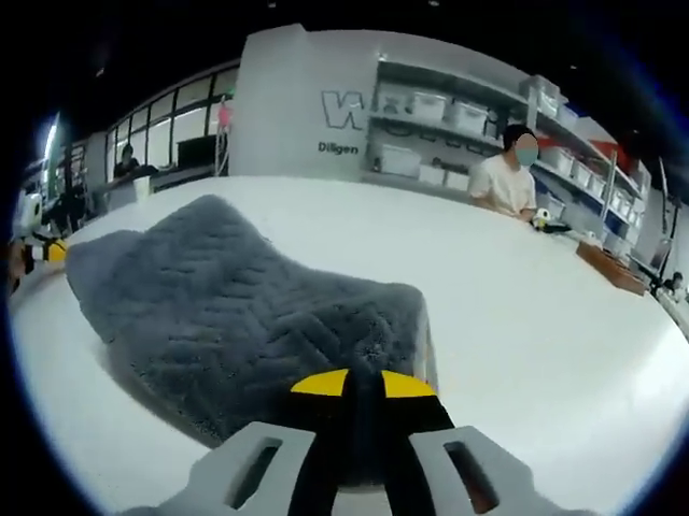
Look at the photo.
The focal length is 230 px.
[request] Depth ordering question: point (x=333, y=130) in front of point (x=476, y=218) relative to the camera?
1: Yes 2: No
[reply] 2
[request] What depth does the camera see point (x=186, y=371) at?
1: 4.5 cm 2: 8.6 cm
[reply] 2
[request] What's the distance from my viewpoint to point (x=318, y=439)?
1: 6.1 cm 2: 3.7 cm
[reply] 1
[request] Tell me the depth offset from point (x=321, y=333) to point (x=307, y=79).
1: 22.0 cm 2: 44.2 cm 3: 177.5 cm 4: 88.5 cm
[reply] 3
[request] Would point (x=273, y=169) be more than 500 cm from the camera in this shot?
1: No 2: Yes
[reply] 1
